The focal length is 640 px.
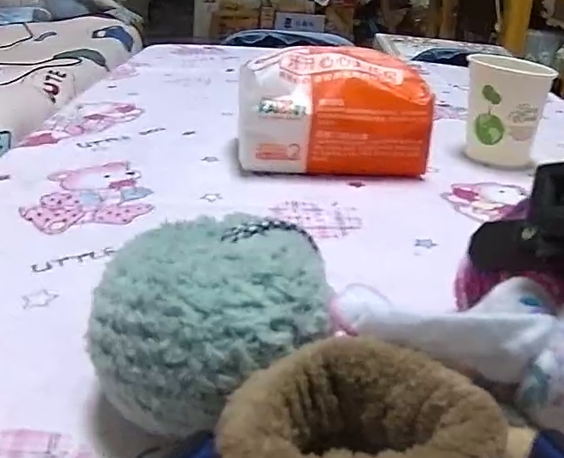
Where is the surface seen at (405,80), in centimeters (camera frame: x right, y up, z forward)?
(6.9, 8.6, 35.4)

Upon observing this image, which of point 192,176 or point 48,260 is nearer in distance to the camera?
point 48,260

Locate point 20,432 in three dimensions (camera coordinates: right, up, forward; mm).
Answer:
(-80, -58, 172)

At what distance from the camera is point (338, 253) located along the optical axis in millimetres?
273

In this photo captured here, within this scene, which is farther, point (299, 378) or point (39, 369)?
point (39, 369)

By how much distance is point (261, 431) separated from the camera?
124mm

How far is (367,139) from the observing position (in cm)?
34.6

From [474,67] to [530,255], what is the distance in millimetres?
265

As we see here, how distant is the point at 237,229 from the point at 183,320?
0.127ft

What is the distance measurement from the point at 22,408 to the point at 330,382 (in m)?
0.105

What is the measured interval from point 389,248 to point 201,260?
13.2 centimetres

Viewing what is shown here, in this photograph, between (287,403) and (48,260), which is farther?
(48,260)

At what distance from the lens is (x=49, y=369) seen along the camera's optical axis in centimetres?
20.1

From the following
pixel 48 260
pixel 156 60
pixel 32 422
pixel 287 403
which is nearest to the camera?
pixel 287 403

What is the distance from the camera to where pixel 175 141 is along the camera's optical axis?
1.387 ft

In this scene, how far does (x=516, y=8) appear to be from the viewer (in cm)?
169.8

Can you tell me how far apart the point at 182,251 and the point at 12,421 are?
7.7 centimetres

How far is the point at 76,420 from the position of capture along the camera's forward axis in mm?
179

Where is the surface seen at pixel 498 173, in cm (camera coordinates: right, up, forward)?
(13.3, 3.6, 37.8)

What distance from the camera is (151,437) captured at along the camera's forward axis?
0.570ft

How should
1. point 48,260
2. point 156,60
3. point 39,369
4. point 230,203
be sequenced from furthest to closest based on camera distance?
point 156,60, point 230,203, point 48,260, point 39,369

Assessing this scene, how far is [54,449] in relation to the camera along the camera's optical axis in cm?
16.7

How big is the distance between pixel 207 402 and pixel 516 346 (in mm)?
73
